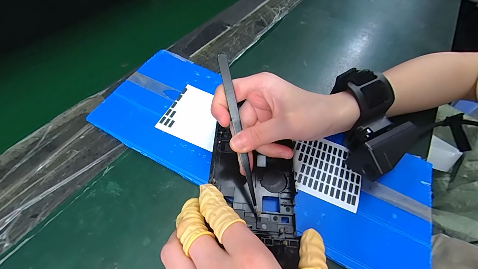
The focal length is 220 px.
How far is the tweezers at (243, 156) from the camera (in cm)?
18.1
